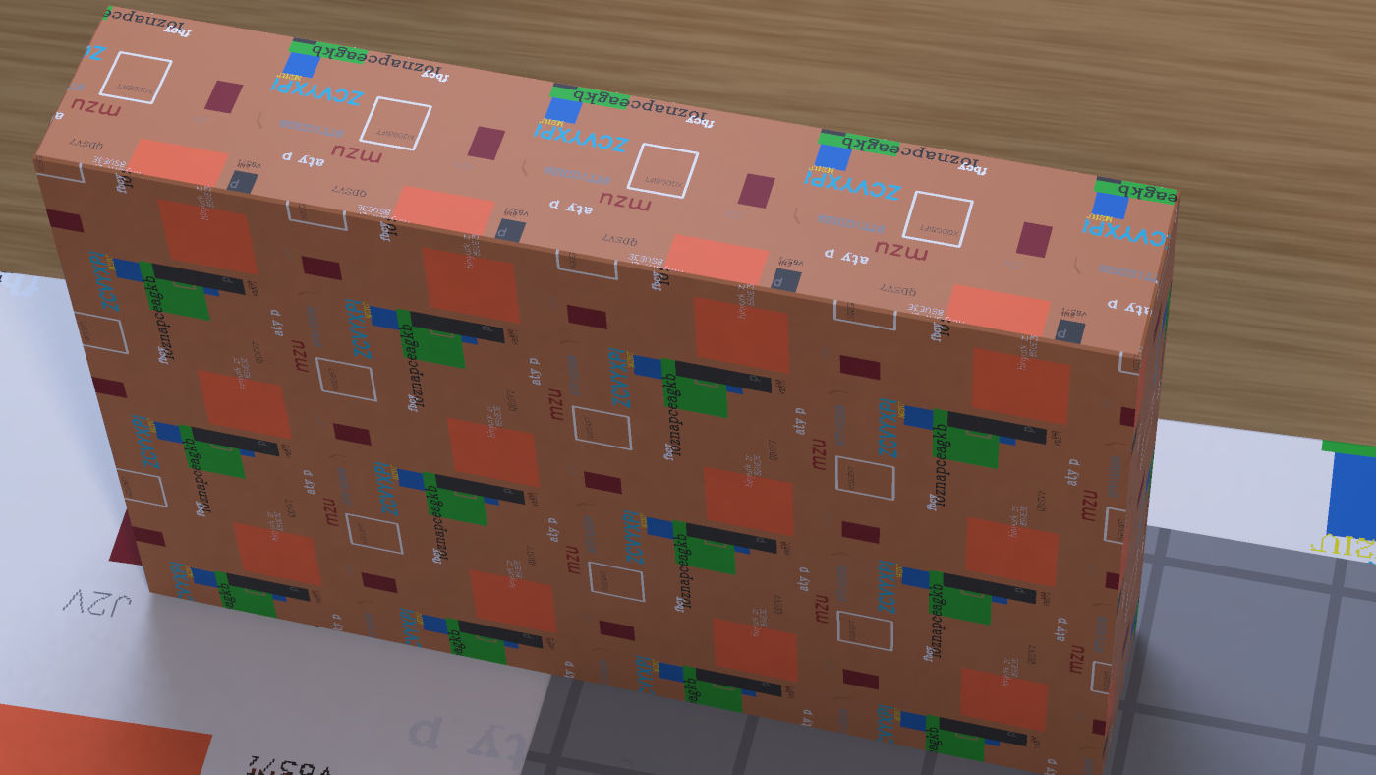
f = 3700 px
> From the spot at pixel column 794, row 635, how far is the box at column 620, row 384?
It's about 0.110 metres.
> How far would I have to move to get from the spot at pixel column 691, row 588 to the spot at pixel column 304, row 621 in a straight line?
Somewhere around 0.133 metres.
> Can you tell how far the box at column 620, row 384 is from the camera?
Close to 0.955 metres.
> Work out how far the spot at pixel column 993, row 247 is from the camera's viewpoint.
0.913 metres from the camera.
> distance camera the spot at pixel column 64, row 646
Roughly 1.090 metres.
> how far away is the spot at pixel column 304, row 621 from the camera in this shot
Somewhere near 1.089 metres.
